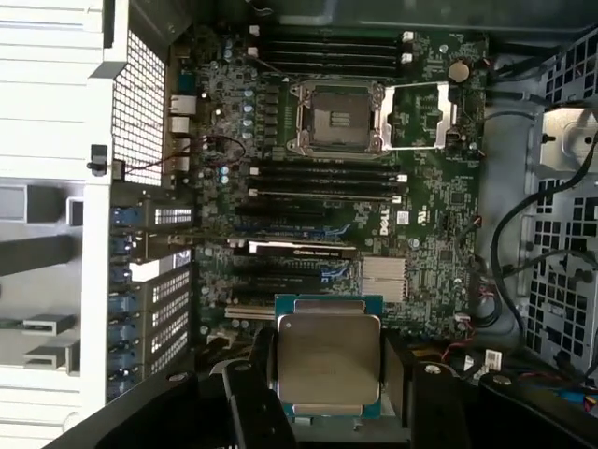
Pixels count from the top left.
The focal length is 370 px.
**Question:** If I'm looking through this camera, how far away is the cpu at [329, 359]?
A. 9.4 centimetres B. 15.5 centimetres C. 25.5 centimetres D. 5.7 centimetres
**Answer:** B

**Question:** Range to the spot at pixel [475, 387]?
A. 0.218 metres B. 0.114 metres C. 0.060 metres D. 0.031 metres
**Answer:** B

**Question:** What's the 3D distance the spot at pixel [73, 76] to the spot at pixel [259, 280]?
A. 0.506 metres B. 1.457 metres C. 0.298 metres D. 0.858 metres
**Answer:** C

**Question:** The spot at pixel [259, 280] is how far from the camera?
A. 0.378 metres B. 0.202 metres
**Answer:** A

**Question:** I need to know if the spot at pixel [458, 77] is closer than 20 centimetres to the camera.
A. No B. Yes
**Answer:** A

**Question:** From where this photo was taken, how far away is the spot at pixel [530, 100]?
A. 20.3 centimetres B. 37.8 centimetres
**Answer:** B

